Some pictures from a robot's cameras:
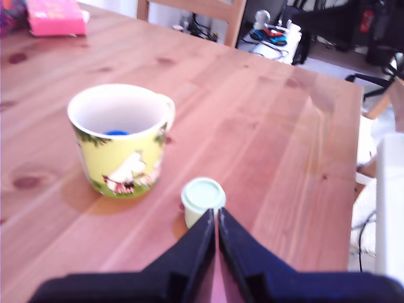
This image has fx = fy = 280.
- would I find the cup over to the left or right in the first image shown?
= left
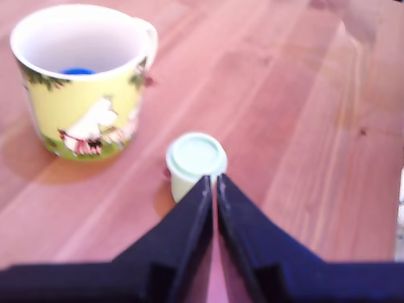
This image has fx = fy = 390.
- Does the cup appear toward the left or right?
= left
